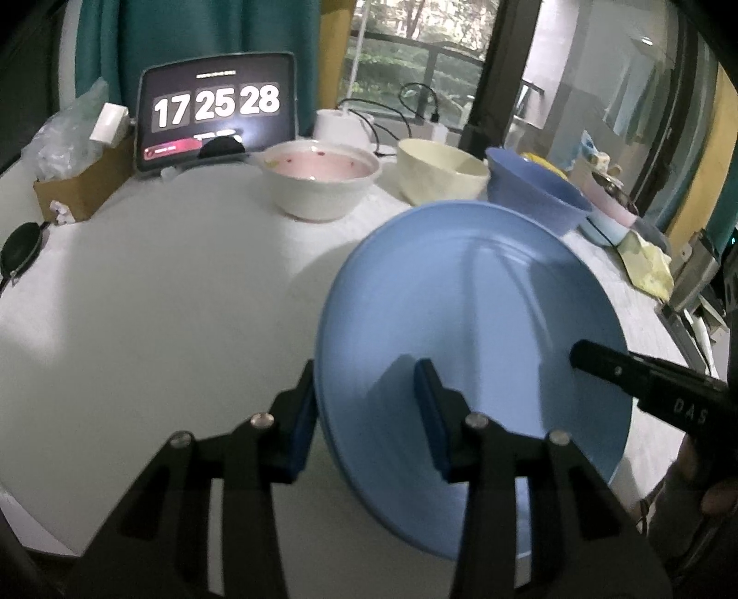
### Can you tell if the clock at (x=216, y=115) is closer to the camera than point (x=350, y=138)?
Yes

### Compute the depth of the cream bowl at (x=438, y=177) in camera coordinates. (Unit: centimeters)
Looks like 27.4 centimeters.

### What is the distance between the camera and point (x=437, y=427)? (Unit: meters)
About 0.079 meters.

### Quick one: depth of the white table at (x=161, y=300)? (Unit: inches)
I'd estimate 6.8 inches.

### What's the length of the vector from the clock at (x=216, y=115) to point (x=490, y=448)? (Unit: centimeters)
I get 45.2 centimeters.

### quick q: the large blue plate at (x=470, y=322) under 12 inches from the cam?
Yes

